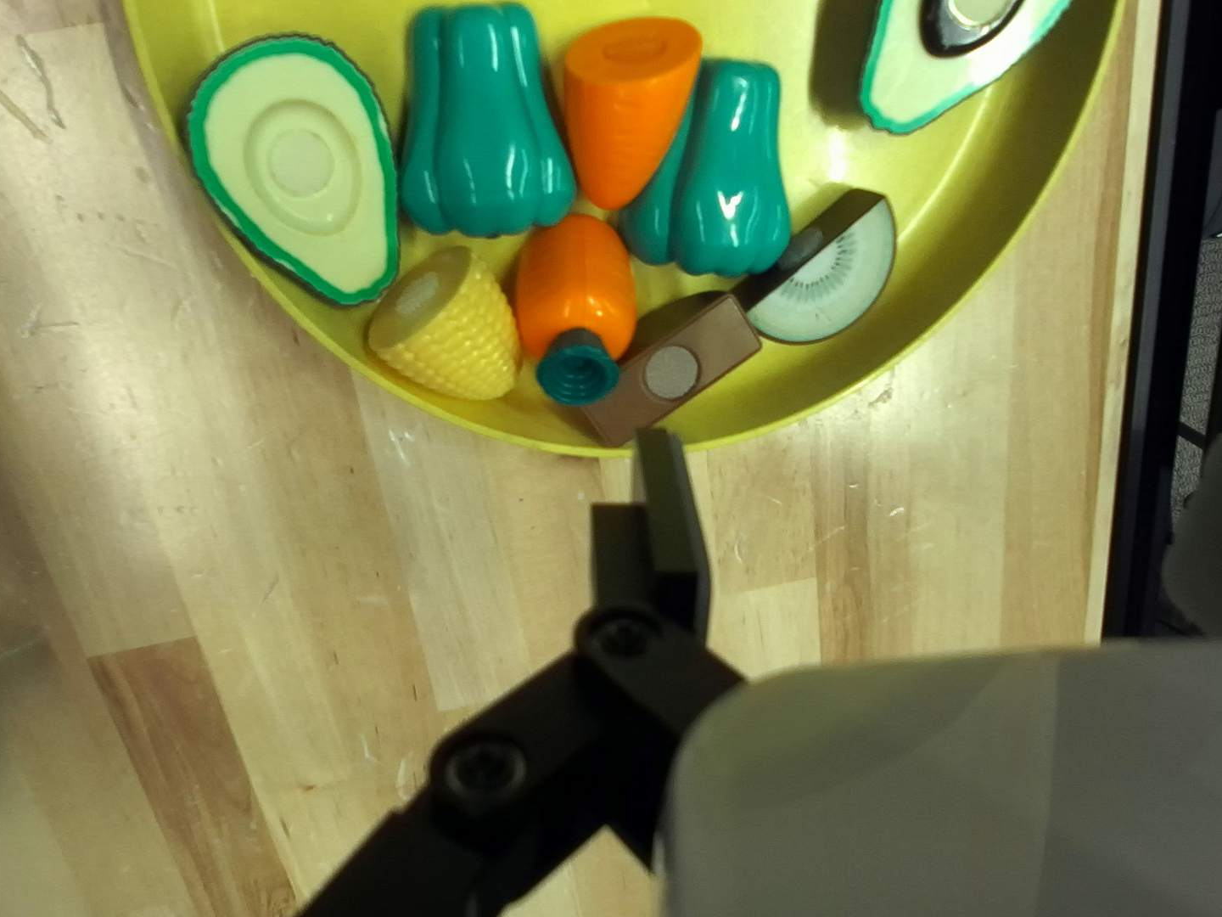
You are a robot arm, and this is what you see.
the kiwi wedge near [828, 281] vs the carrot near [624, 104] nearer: The carrot.
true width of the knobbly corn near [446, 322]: 4.2 centimetres.
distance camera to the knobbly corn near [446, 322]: 23.0 centimetres.
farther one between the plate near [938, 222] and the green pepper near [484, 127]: The plate.
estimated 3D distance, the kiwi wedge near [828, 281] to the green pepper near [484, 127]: 10.5 centimetres.
